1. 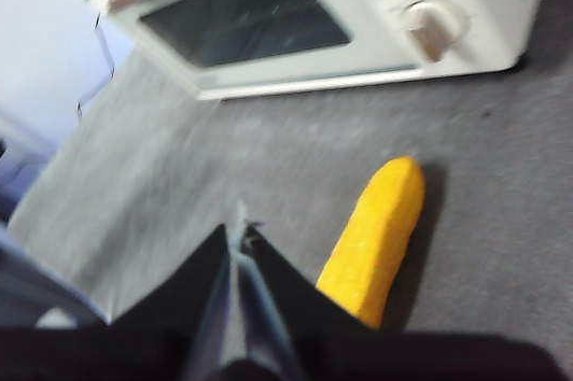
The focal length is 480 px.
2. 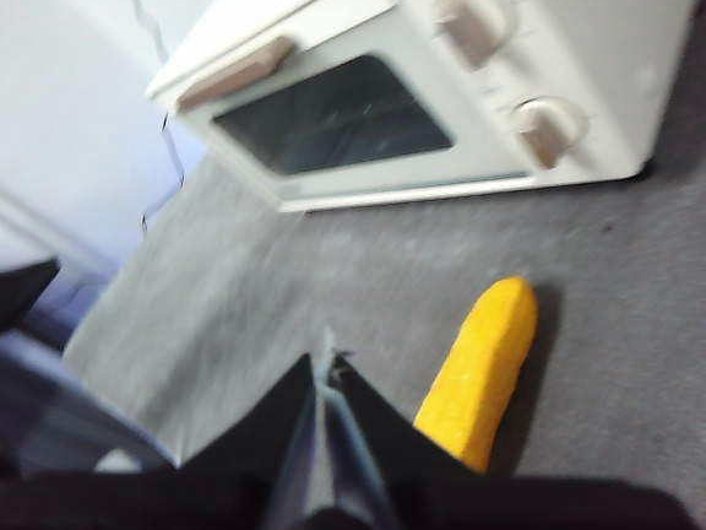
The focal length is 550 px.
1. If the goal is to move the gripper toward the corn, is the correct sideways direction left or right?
right
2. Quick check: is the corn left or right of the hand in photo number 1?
right
